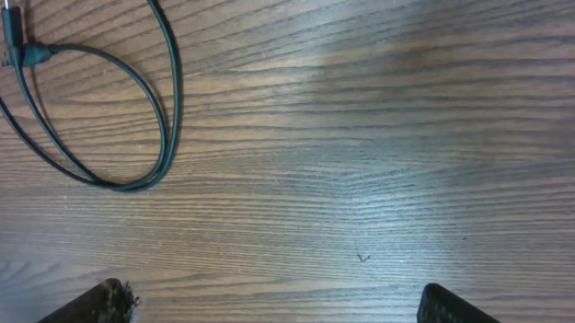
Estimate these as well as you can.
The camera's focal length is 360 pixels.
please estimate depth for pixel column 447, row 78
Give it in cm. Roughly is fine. about 18 cm
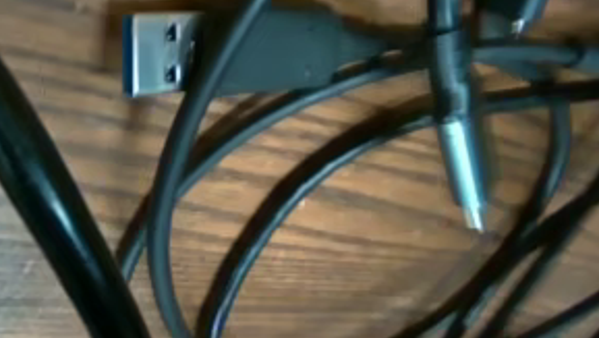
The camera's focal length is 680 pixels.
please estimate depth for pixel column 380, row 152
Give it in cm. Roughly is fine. about 15 cm
